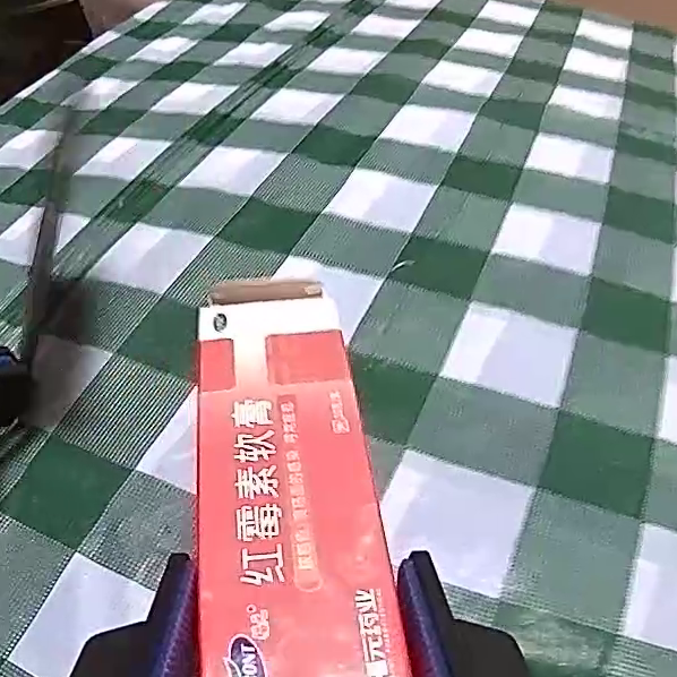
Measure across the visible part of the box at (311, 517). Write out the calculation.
Actual span ≈ 3.3 cm
Edges: (197, 533), (378, 509)
Span in pixels = √((378 - 197)² + (533 - 509)²) = 183 px
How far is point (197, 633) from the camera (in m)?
0.110
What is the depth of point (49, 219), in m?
0.254
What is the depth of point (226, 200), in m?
0.247
